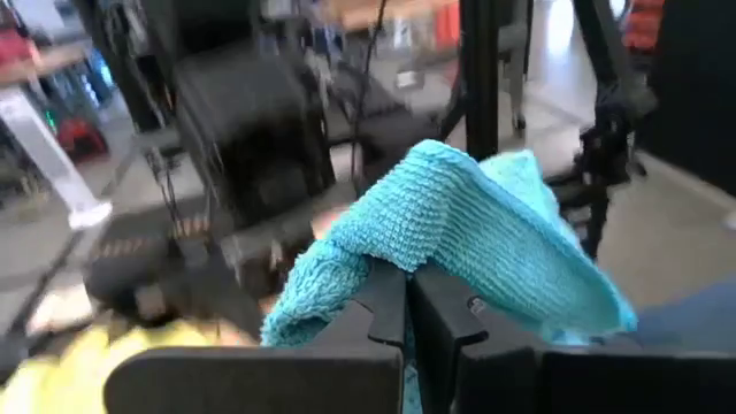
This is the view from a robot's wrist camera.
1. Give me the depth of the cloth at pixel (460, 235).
It's 9.8cm away.
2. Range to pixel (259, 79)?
17.8cm from the camera.
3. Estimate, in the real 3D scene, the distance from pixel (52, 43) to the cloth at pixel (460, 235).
537.1cm
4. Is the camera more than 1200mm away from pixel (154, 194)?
Yep
